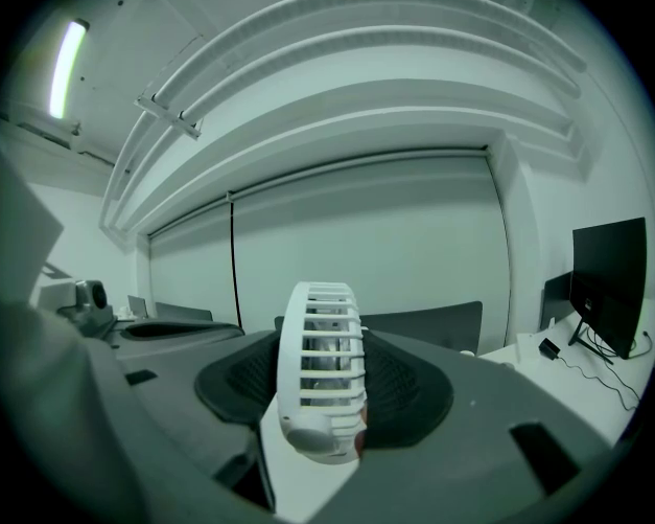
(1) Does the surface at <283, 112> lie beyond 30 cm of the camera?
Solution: yep
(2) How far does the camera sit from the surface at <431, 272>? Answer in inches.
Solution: approximately 27.8 in
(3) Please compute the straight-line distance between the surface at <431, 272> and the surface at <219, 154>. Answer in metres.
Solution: approximately 1.484 m
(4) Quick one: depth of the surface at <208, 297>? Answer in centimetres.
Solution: approximately 108.0 cm
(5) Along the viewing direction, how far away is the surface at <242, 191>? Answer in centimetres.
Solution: approximately 95.9 cm
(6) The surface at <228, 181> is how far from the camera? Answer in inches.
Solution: approximately 34.0 in
